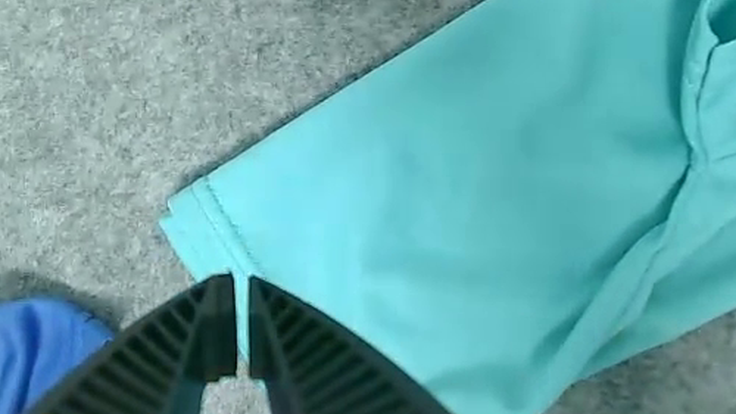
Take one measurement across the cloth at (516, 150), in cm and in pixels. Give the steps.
True size ≈ 13.8 cm
Opposite edges: (446, 27), (633, 352)
Size in the image = √((633 - 446)² + (352 - 27)²) = 375 px
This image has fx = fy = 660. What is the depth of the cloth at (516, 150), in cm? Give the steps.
Depth = focal length · true size / size in the image = 660 · 13.8 / 375 = 24.3 cm
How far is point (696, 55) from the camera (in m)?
0.233
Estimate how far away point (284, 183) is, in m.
0.262
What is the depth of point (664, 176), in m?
0.243
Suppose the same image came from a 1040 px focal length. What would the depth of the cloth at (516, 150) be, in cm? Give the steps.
Depth = focal length · true size / size in the image = 1040 · 13.8 / 375 = 38.3 cm
